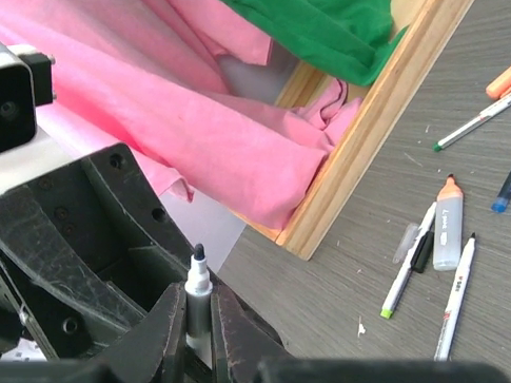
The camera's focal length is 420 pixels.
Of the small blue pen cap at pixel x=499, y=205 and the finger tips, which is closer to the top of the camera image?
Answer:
The small blue pen cap at pixel x=499, y=205.
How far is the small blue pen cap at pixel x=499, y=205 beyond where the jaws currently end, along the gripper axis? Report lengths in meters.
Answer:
0.177 meters.
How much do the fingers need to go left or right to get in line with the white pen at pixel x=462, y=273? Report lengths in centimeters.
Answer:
Right 22.9 centimeters.
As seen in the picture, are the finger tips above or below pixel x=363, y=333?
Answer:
Above.
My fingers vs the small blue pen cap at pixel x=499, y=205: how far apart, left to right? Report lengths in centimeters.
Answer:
Right 26.3 centimeters.
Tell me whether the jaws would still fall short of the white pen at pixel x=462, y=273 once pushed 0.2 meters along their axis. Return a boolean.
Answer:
False
